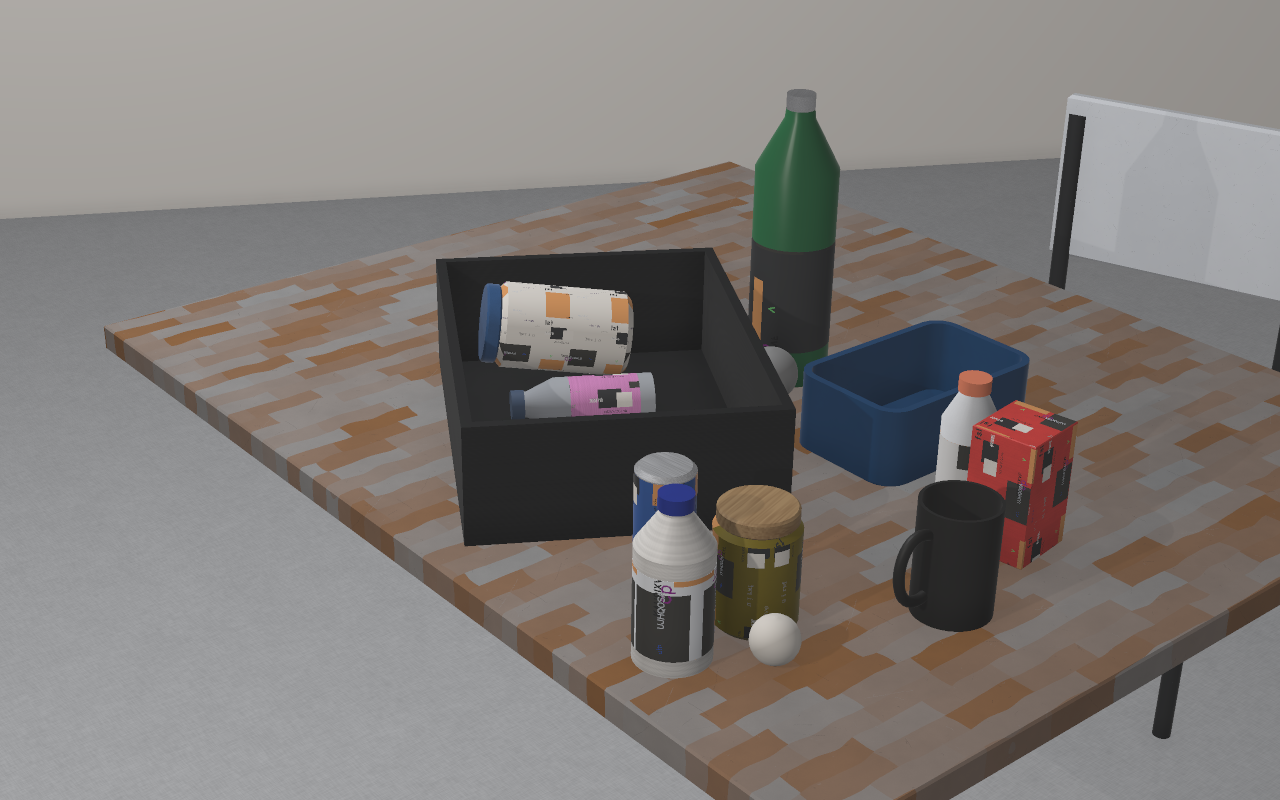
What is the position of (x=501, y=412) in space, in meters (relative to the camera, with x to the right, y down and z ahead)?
(-0.143, 0.013, 1.900)

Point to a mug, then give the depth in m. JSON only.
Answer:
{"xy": [953, 556], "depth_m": 1.519}

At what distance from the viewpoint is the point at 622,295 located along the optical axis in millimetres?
1868

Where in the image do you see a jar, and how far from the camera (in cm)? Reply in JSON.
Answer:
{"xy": [555, 328], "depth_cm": 183.2}

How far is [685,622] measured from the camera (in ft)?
4.79

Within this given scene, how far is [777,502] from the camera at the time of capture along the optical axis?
1.51 m

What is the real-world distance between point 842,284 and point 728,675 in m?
0.85

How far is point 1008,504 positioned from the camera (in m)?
1.63

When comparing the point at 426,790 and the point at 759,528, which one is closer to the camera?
the point at 759,528

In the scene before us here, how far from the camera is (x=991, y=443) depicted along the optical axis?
1617mm

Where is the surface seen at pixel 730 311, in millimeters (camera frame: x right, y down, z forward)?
(92, -90, 1875)

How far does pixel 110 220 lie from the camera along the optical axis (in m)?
4.76

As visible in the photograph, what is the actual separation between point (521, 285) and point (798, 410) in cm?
31.9

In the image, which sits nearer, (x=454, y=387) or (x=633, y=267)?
(x=454, y=387)

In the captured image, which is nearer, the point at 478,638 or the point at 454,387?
the point at 454,387

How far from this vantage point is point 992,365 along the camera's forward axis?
1.90m

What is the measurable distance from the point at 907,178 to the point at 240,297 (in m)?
3.26

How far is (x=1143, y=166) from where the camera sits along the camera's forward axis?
2920 millimetres

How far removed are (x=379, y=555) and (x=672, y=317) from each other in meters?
1.40
